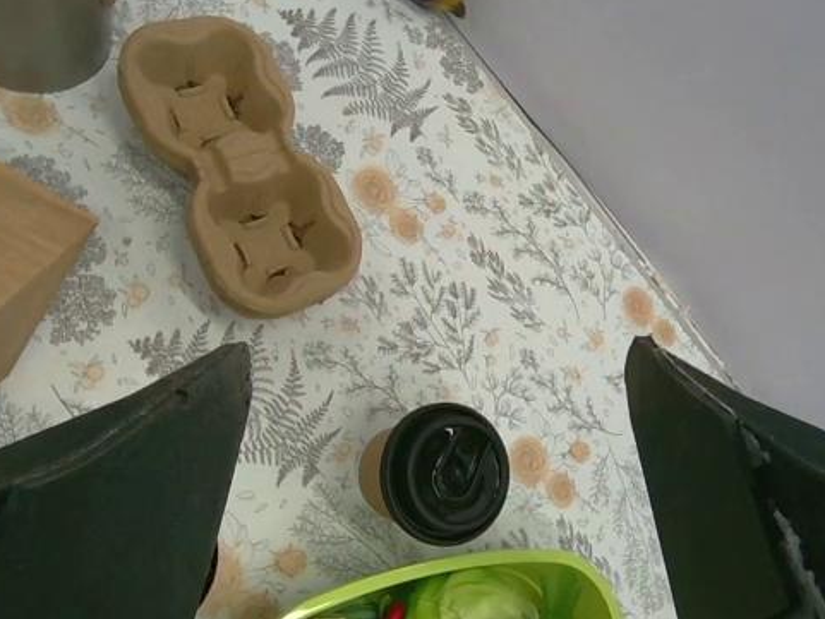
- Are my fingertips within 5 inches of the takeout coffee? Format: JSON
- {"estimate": false}
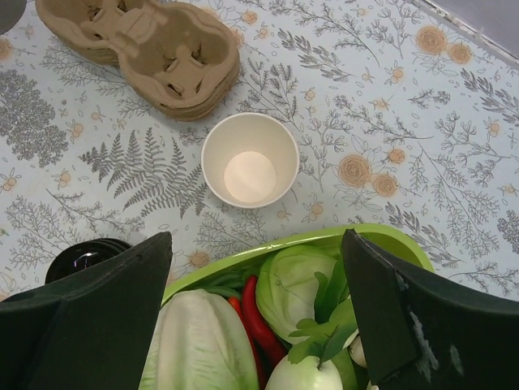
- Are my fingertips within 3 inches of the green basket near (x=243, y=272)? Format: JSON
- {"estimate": false}
